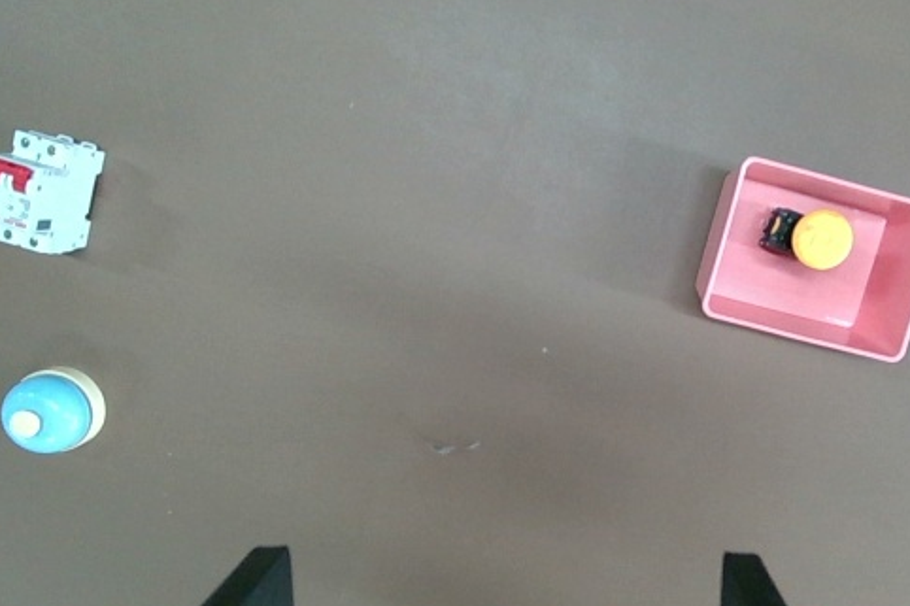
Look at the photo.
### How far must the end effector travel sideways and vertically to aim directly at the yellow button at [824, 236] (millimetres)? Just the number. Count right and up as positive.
[182, 68]

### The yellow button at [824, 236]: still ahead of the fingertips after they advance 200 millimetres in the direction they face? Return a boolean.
true

